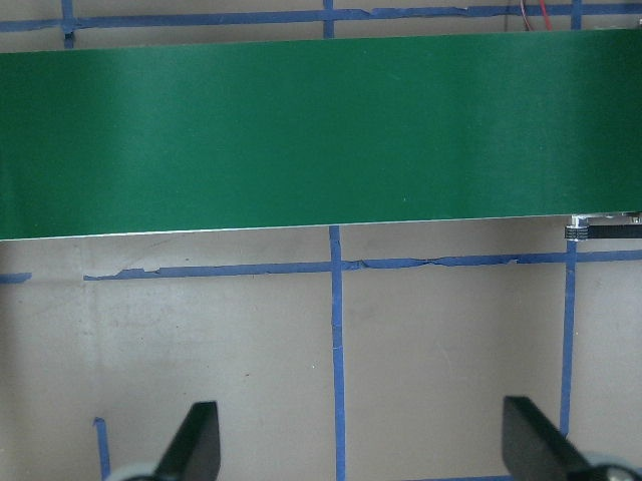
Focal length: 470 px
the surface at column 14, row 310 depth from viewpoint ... 46.6 centimetres
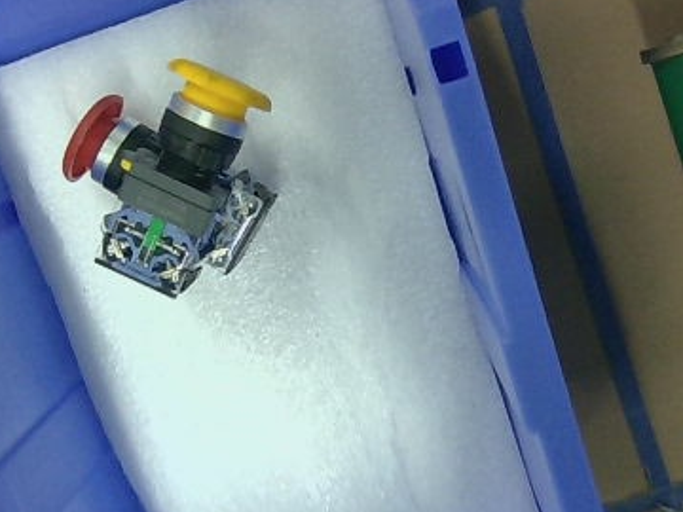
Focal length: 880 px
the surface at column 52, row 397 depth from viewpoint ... 34.9 centimetres
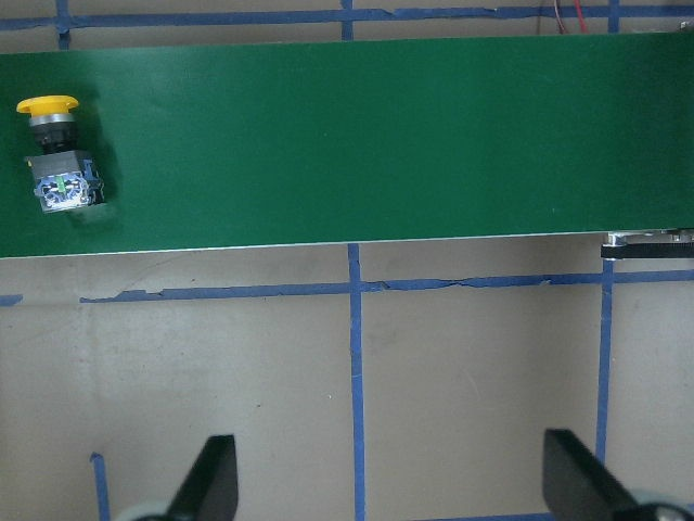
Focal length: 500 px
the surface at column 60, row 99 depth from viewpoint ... 36.2 centimetres
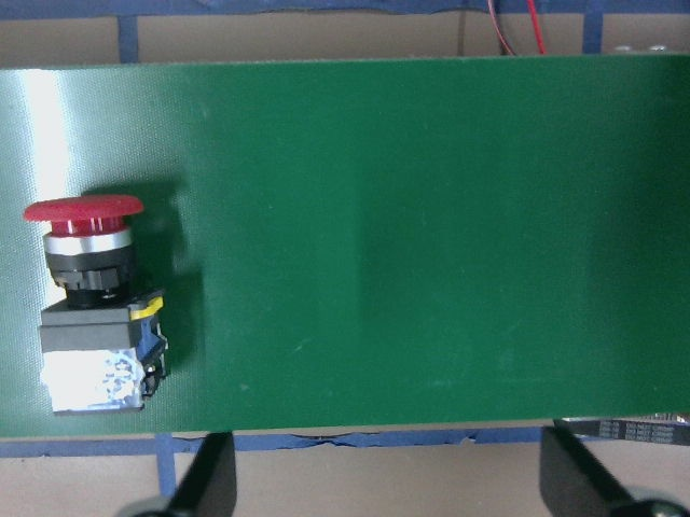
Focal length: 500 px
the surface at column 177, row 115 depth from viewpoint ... 19.5 centimetres
